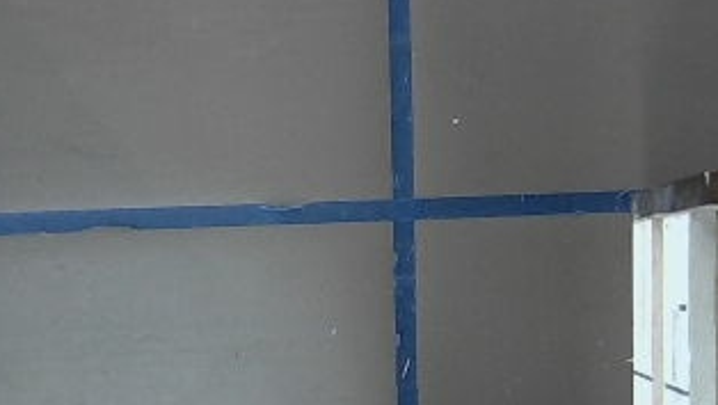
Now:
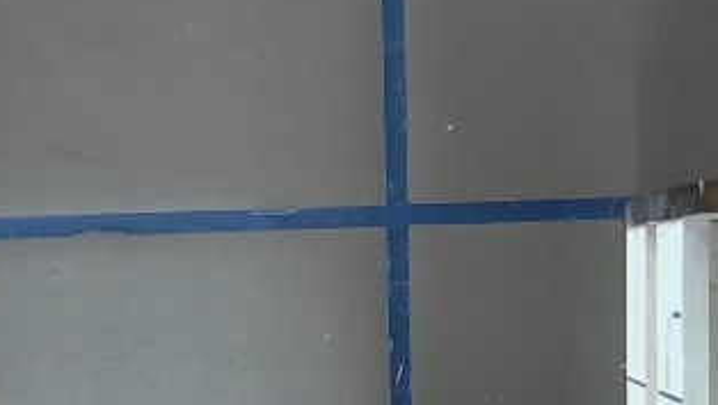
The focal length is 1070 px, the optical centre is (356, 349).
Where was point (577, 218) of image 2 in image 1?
[583, 211]
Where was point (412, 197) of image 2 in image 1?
[419, 192]
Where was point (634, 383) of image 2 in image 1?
[641, 376]
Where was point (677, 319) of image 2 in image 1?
[684, 312]
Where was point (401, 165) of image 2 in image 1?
[406, 160]
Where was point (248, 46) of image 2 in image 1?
[253, 41]
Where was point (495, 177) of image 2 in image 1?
[500, 171]
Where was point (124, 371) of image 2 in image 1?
[131, 367]
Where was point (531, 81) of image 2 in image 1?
[537, 75]
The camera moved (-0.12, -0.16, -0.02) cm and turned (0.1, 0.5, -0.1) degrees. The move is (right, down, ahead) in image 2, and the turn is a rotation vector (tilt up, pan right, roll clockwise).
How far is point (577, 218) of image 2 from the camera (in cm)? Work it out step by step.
In image 1: (583, 211)
Lens distortion: small
Without the rotation = (583, 211) rotated by (-0.1, -0.5, 0.1) degrees = (573, 214)
Shift in x = 573 - 577 = -4 px, too small to triangulate
Depth ≈ 48.5 cm
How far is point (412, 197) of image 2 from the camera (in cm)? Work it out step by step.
In image 1: (419, 192)
Lens distortion: small
Without the rotation = (419, 192) rotated by (-0.1, -0.5, 0.1) degrees = (410, 194)
Shift in y = 194 - 197 = -3 px, too small to triangulate
Depth ≈ 48.1 cm
